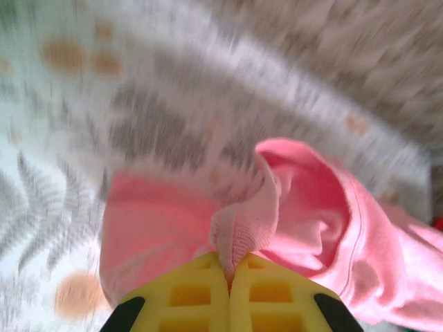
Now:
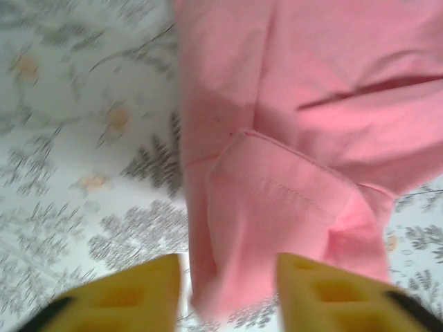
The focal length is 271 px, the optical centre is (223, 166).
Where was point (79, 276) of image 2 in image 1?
out of view
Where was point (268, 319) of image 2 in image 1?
out of view
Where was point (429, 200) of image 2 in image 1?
out of view
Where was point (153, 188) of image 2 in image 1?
out of view
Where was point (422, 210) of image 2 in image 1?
out of view
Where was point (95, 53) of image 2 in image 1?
out of view
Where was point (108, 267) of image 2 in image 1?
out of view
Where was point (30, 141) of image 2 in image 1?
out of view
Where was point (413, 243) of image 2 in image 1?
out of view
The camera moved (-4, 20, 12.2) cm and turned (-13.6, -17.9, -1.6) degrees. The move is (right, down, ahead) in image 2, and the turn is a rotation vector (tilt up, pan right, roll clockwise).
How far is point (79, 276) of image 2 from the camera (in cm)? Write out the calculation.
Match in image 1: out of view, so can't triangulate
Depth by eye ≈ 17.6 cm
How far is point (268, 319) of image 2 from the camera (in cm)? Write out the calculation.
Match in image 1: out of view, so can't triangulate
Depth by eye ≈ 21.5 cm
